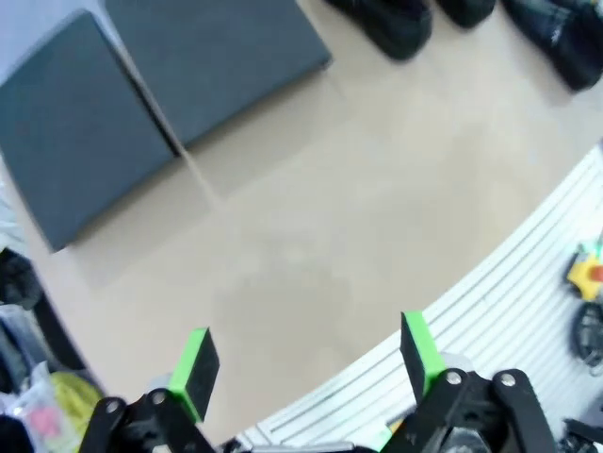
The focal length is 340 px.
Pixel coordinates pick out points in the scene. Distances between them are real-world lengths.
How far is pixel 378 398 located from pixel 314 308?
0.27 meters

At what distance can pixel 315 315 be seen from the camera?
1.424ft

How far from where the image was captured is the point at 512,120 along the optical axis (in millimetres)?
462

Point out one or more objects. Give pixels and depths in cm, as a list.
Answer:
- stand (75,157): 34.4 cm

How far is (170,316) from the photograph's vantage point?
423 mm

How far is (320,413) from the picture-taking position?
0.56 metres

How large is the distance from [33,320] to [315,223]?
5.636 ft

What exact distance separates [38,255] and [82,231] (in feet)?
0.32

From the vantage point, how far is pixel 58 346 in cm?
87.3

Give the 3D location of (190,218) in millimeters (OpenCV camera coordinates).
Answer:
(-147, -18, 431)

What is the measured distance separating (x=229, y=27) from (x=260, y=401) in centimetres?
47.9

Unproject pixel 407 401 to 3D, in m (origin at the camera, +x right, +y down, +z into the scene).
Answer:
(0.194, 0.316, 0.568)

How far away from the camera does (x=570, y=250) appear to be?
59.9 centimetres

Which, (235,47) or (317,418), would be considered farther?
(317,418)

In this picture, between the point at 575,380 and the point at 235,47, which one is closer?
the point at 235,47

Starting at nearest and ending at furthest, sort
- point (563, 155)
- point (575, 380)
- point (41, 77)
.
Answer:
point (41, 77)
point (563, 155)
point (575, 380)

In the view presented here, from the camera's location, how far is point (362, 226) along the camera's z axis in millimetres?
442

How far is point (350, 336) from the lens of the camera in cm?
43.5
